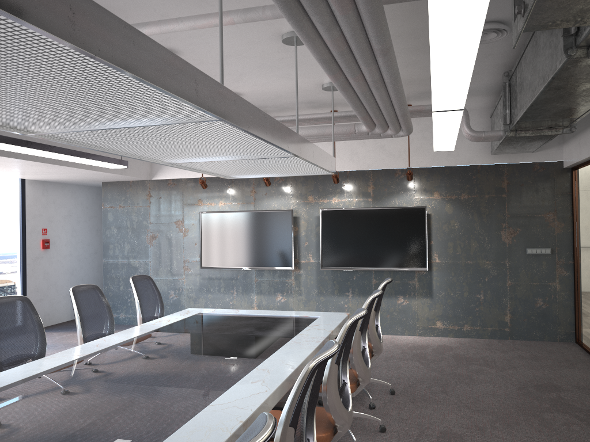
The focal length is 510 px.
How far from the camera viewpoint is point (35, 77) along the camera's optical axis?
6.85 feet

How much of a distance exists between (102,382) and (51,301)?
22.1 feet

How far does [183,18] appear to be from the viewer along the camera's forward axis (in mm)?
3635

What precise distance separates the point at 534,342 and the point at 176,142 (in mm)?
5891

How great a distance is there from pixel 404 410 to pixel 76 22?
13.6 ft

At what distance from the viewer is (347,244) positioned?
784 centimetres

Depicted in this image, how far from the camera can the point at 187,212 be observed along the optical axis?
28.6ft

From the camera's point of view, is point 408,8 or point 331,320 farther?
point 331,320

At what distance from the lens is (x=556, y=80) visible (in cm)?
356

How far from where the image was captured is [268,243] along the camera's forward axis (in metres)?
8.18

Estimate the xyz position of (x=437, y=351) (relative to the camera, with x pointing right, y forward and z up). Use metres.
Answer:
(1.89, 6.76, -1.73)

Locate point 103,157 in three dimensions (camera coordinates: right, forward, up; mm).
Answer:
(-2220, 5922, 731)

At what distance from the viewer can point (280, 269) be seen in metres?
8.12

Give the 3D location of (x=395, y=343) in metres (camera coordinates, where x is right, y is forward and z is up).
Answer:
(1.42, 7.22, -1.74)

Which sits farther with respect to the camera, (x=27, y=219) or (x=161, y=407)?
(x=27, y=219)

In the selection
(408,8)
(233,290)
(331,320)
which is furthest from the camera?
(233,290)

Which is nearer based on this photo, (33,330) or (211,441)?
(211,441)

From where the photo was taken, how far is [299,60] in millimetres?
5132

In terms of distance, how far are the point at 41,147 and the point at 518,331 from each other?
21.4 ft

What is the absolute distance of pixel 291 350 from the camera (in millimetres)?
3843

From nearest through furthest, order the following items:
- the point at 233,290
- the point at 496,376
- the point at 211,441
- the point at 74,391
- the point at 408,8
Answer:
the point at 211,441 → the point at 74,391 → the point at 408,8 → the point at 496,376 → the point at 233,290

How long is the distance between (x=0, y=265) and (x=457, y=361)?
6965 millimetres

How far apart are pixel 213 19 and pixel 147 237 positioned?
5.95 m
